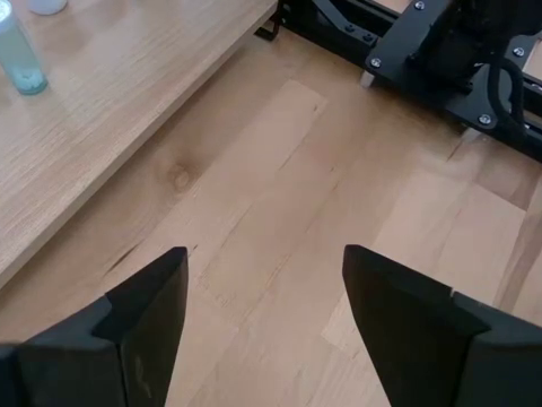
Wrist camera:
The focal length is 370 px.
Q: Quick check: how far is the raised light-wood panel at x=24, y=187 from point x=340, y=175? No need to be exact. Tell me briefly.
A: I'd say 9 inches.
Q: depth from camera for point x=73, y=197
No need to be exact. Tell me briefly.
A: I'd say 9 inches.
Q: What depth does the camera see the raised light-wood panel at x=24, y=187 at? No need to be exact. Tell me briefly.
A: Depth: 9 inches.
